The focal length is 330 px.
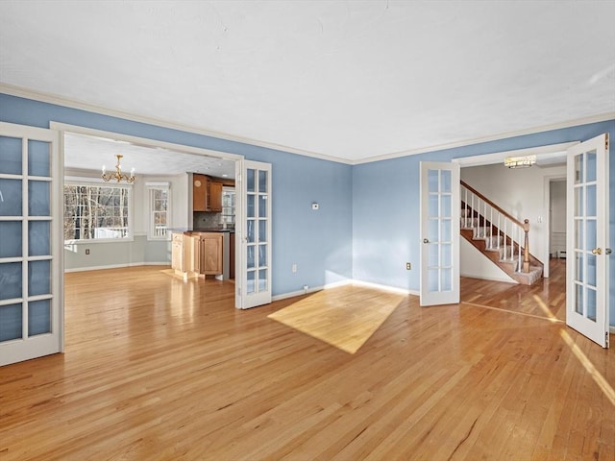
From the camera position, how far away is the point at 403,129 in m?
4.24

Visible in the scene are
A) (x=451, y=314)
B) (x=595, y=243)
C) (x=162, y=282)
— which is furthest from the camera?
(x=162, y=282)

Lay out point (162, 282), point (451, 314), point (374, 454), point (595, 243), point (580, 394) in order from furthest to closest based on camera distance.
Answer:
1. point (162, 282)
2. point (451, 314)
3. point (595, 243)
4. point (580, 394)
5. point (374, 454)

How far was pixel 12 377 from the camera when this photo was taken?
2662 mm

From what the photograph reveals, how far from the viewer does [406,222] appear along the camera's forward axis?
561cm

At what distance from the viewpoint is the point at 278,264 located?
523 centimetres

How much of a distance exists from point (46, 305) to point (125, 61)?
2370mm

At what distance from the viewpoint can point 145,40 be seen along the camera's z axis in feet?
7.14

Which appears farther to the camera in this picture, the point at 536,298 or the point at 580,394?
the point at 536,298

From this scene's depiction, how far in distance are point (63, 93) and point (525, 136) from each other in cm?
522

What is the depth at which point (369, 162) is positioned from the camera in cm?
611

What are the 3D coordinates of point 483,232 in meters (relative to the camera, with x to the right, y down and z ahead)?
(3.91, 0.05, 7.34)

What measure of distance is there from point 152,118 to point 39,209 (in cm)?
147

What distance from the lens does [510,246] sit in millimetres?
7391

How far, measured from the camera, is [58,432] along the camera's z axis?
198 centimetres

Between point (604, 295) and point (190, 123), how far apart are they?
482cm

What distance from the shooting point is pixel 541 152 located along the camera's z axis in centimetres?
414

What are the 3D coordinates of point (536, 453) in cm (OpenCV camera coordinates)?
(125, 122, 180)

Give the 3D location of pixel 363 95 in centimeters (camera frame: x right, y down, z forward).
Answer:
(53, -128, 314)

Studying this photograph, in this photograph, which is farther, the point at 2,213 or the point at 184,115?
the point at 184,115

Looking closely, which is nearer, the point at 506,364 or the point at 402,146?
the point at 506,364

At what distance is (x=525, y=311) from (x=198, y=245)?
5.95 metres

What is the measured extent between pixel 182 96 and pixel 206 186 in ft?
18.4
